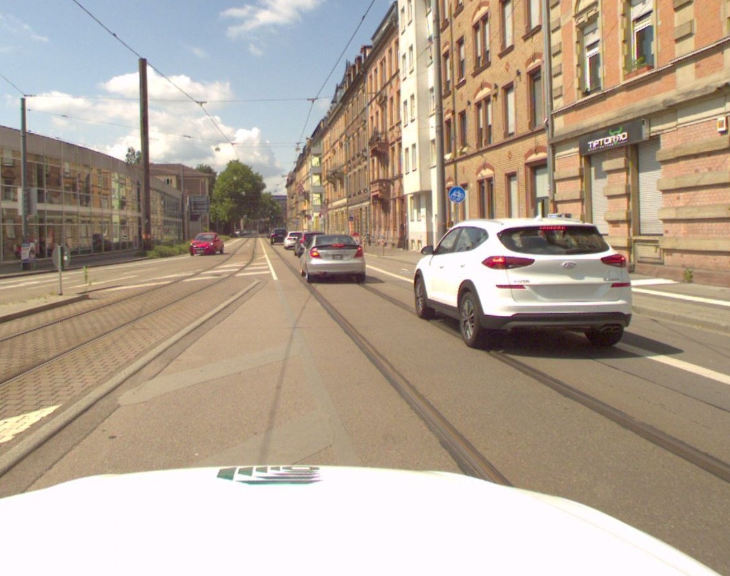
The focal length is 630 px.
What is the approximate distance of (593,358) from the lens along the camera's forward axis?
7.90 metres

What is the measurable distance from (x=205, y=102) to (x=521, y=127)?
11489 mm

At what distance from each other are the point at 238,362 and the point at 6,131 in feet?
95.0

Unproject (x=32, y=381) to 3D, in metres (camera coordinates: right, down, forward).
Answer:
(-3.58, 1.01, 6.35)

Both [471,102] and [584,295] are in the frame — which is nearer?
[584,295]

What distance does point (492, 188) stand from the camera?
27.0 m

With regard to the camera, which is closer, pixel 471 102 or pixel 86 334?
pixel 86 334

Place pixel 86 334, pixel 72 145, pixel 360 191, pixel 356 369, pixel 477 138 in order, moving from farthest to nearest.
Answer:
1. pixel 360 191
2. pixel 72 145
3. pixel 477 138
4. pixel 86 334
5. pixel 356 369

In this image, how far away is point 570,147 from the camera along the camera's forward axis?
2012 cm

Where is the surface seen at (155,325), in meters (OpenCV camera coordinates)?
(-3.53, 0.63, 10.08)

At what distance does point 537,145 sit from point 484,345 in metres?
15.7

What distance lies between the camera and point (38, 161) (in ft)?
111

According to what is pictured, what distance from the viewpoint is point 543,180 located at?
22.7m

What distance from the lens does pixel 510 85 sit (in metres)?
24.1

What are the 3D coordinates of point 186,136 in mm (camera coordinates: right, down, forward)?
(-8272, -6844, 27440)

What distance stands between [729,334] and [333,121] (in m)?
69.3

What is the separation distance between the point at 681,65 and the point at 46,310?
48.2 feet

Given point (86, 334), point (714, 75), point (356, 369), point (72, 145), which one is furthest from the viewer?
point (72, 145)

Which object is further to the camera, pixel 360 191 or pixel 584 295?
pixel 360 191

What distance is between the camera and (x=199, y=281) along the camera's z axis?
18.8 meters

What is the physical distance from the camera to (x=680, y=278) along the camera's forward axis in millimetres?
15331

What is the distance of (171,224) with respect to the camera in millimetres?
72581

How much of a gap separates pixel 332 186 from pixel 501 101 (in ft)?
179
